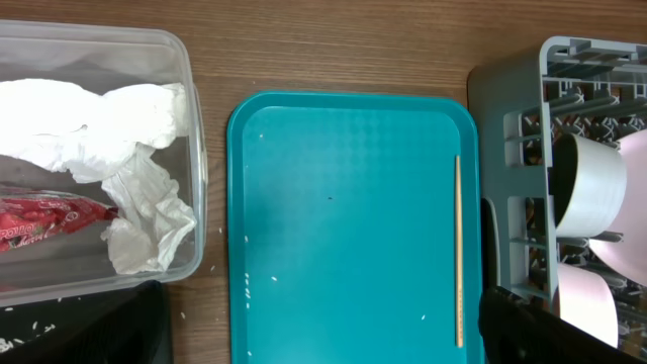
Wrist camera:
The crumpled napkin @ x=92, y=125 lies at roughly 288mm from the camera.
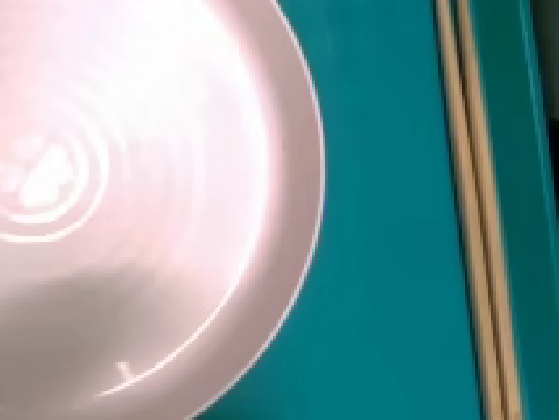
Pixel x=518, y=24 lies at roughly 328mm from the camera.
